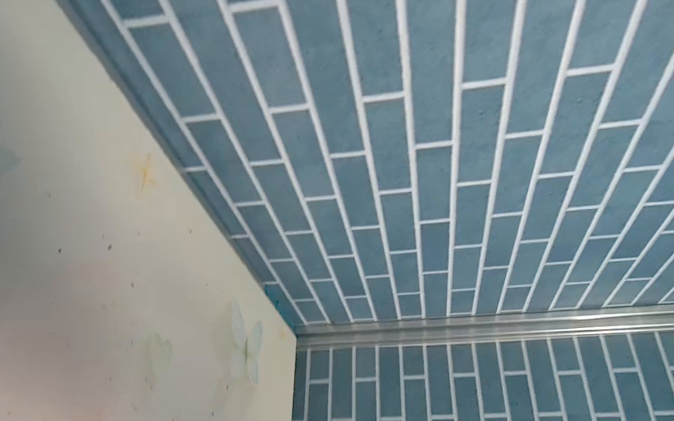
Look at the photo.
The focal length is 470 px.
Depth reading at the point at 333,322? Answer: Around 820 millimetres.
the point at 360,332 further than 600 millimetres from cam Answer: Yep.
Please report the distance between the lens and the point at 27,124. Answer: Around 275 millimetres.
Can you tell how far the point at 301,416 is from the camera? Answer: Around 772 millimetres.
Which is further off, the point at 338,119 or the point at 76,176? Answer: The point at 338,119.
depth from camera for the point at 316,255 Answer: Around 631 millimetres.
Find the real distance, not the image one, between the point at 316,255 and the point at 333,322. Answer: Around 230 millimetres.
If I drew a straight line from the point at 27,124 to the point at 301,416, how long would it be? Answer: Around 629 millimetres.
